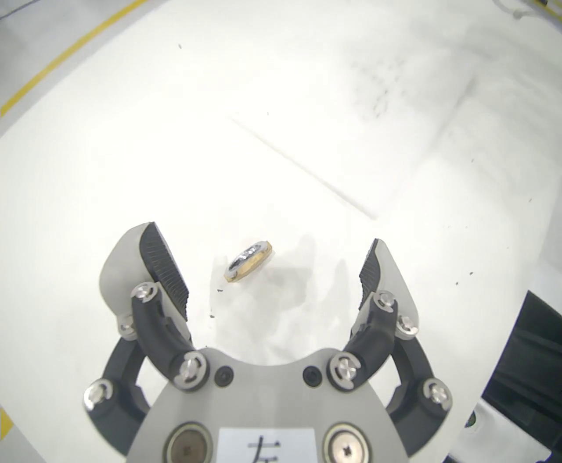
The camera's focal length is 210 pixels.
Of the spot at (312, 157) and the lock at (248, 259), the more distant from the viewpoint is the spot at (312, 157).
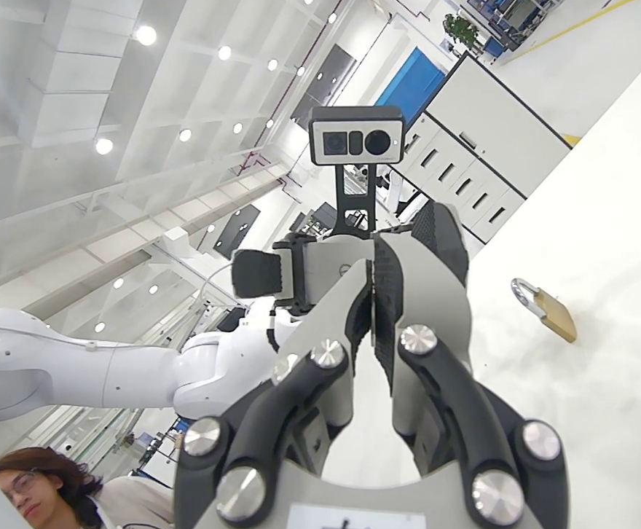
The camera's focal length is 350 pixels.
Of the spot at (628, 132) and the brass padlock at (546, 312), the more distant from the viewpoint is the spot at (628, 132).
